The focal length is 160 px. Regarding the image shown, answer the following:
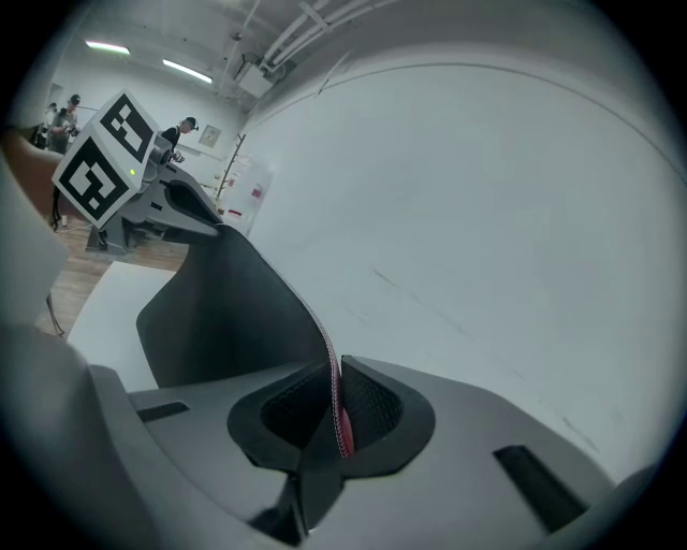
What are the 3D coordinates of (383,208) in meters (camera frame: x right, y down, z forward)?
(0.130, -0.208, 0.486)

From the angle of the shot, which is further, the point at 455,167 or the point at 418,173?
the point at 418,173

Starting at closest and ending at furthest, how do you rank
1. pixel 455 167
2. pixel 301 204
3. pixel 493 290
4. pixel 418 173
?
pixel 493 290
pixel 455 167
pixel 418 173
pixel 301 204

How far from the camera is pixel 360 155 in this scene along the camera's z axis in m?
0.559

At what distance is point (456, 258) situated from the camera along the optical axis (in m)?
0.352

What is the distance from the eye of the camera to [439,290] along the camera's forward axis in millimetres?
372

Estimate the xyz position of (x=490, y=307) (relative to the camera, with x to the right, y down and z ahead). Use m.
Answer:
(0.338, 0.076, 0.294)

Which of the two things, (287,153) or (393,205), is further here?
(287,153)

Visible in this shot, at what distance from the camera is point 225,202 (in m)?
0.954

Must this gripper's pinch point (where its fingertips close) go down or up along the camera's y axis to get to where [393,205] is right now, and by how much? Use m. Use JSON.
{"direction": "up", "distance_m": 0.265}

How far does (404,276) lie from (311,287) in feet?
1.207

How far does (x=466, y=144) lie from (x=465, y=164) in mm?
79

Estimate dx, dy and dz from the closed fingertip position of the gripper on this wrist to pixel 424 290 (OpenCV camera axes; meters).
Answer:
(0.219, -0.011, 0.288)

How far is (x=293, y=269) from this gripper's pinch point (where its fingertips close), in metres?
0.666

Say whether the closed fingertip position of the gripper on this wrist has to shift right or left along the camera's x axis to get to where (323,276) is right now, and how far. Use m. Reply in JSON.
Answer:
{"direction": "left", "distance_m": 0.065}

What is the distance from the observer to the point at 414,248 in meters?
0.420

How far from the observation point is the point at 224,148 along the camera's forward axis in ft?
10.326

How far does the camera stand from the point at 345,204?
583mm

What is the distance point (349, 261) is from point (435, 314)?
311 mm

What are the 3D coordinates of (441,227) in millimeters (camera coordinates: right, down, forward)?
(259, -124, 379)

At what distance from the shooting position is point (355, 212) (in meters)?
0.550

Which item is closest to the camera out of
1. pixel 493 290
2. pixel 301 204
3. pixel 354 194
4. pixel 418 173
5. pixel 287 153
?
pixel 493 290

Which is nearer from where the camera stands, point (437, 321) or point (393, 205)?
point (437, 321)

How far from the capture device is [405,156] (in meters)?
0.447

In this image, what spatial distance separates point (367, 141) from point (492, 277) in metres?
0.644

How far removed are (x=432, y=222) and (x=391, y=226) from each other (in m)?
0.119

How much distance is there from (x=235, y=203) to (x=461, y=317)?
139.2 centimetres
